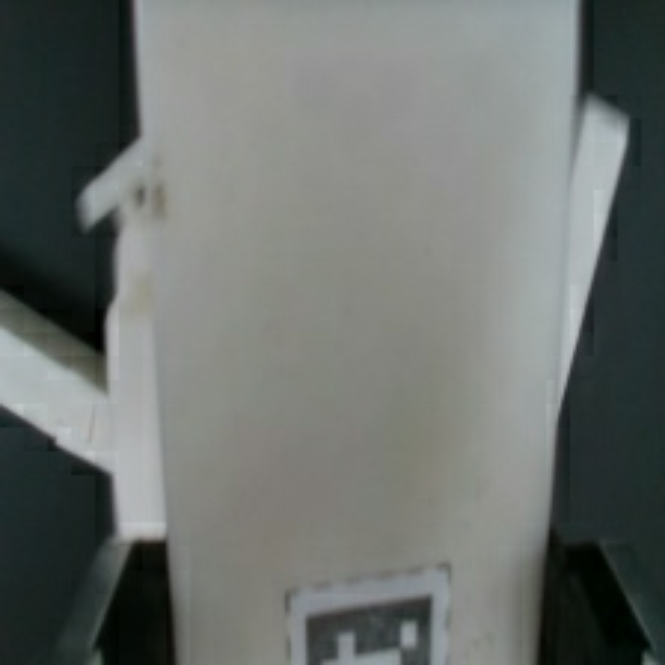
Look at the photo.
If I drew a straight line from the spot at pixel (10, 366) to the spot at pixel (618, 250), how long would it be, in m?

Approx. 0.313 m

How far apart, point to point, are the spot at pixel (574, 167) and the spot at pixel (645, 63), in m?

Approx. 0.066 m

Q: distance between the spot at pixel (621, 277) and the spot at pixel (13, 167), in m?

Approx. 0.319 m

